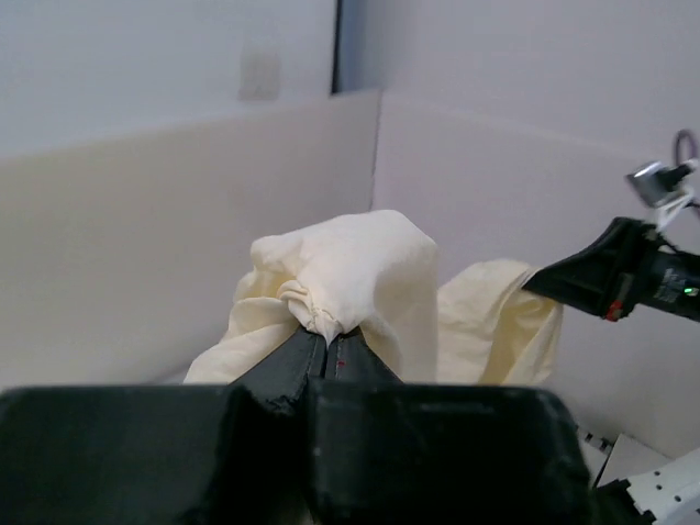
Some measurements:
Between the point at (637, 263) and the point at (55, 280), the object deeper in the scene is the point at (55, 280).
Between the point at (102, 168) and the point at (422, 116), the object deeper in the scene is the point at (422, 116).
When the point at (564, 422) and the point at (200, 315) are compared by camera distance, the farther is the point at (200, 315).
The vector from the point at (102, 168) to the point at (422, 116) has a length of 661 millimetres.
